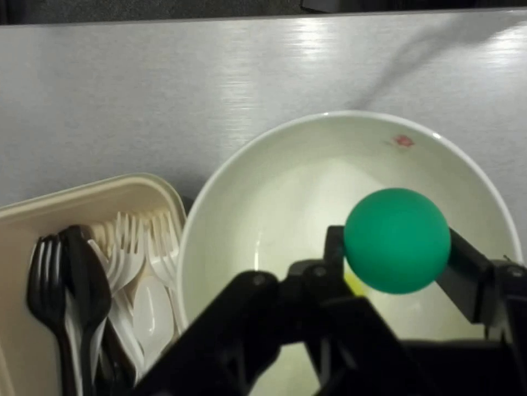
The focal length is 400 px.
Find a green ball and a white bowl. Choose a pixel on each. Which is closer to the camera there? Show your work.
Green ball: at (397, 229), depth ≈ 14.3 cm
White bowl: at (285, 190), depth ≈ 25.7 cm
Comparison: 14.3 < 25.7
Closer to the camera: green ball
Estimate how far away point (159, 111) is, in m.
0.283
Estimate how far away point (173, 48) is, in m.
0.278
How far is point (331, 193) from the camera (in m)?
0.262
